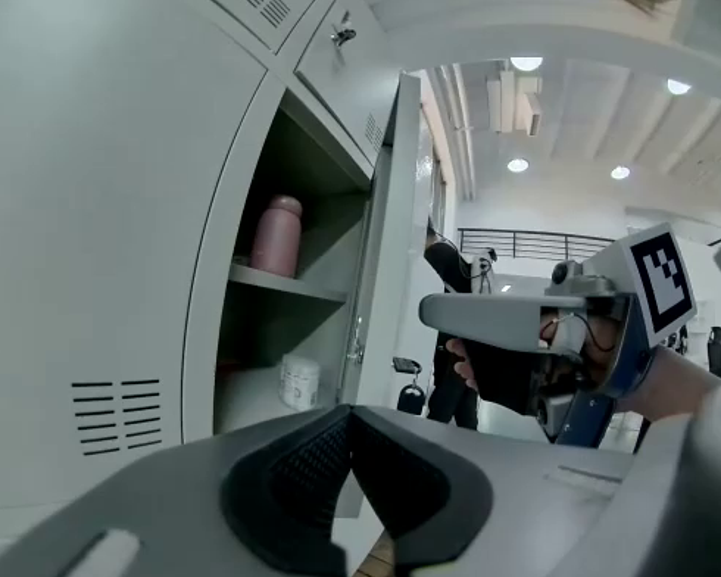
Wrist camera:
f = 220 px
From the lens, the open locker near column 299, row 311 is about 0.485 m away.
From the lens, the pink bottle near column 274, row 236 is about 0.332 m away.
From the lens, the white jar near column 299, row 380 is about 0.337 m away.
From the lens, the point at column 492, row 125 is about 4.045 m away.
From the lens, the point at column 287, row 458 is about 0.057 m away.
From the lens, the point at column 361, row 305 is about 0.414 m away.
